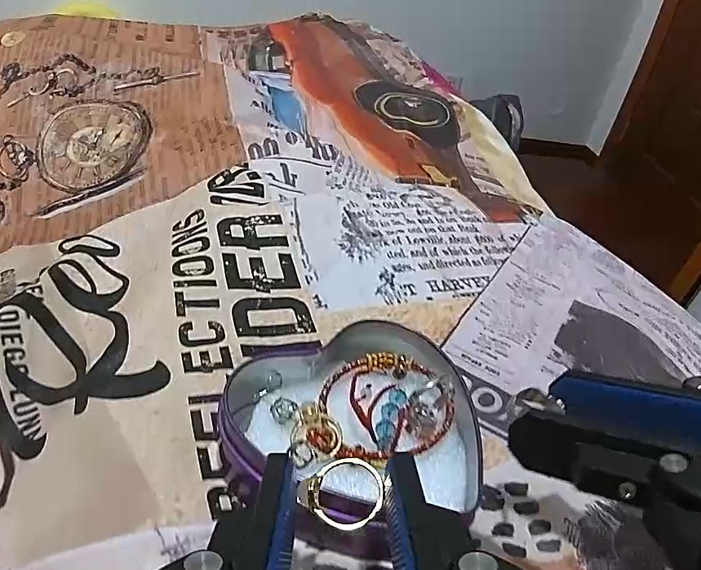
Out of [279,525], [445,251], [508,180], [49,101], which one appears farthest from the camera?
[508,180]

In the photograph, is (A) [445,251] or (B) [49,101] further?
(B) [49,101]

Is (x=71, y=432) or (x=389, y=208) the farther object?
(x=389, y=208)

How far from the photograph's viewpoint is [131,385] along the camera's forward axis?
20.5cm

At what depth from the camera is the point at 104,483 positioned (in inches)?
6.55

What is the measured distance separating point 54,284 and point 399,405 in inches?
8.22

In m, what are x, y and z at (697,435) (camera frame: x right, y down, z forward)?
(0.101, 0.040, 0.115)

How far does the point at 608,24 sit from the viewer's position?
1.708m

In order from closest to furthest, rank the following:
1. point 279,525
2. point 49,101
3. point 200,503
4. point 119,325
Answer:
point 279,525 → point 200,503 → point 119,325 → point 49,101

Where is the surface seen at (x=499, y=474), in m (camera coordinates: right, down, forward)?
(0.067, 0.083, 0.204)

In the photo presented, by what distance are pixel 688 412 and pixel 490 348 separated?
151mm

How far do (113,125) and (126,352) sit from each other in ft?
1.248

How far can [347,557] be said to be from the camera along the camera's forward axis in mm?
163

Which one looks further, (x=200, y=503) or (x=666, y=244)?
(x=666, y=244)

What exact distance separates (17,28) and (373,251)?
58.7 centimetres

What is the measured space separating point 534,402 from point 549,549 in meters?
0.082

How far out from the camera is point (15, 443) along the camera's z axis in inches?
7.37

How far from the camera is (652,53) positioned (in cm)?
169.6

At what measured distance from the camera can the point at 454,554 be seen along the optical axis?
3.13 inches

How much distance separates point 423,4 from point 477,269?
1.468 metres

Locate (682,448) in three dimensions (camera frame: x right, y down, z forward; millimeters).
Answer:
(81, 37, 97)

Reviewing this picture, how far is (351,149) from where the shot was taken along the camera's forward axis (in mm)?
591

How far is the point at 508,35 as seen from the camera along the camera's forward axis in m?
1.634
